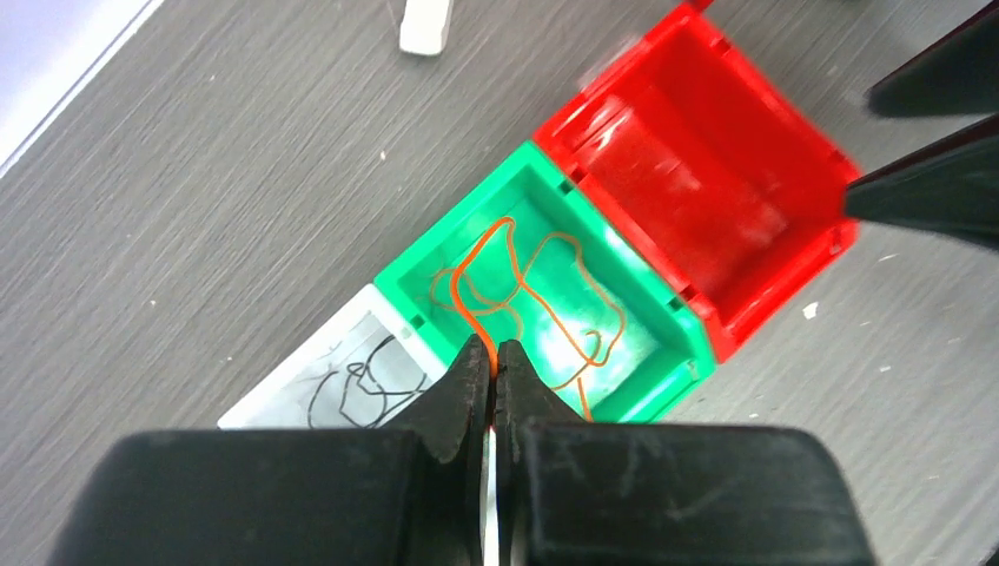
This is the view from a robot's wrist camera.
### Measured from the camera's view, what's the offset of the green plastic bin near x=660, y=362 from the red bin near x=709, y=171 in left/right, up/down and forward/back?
left 43 millimetres, down 130 millimetres, back 26 millimetres

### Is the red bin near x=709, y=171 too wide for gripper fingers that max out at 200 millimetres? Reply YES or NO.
NO

